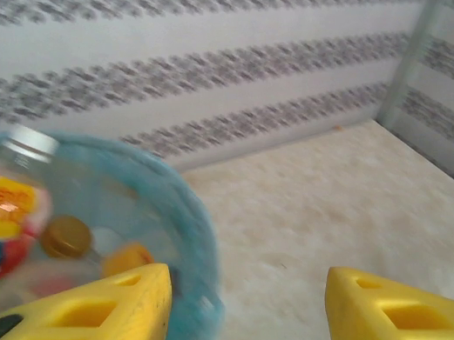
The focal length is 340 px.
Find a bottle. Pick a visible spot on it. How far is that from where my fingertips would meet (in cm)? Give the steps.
Where the fingertips would meet: at (248, 282), depth ≈ 9.4 cm
Bottle: at (12, 203), depth ≈ 24.1 cm
Ahead = object depth - fingertip depth = 24.1 - 9.4 = 14.7 cm
Right of the fingertips ≈ -16.6 cm
Down from the fingertips ≈ -0.2 cm
Total distance = √(ahead² + right² + down²) = √(14.7² + (-16.6)² + (-0.2)²) = 22.2 cm
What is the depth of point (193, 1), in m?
0.501
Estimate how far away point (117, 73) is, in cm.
50.6
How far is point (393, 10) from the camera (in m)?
0.738
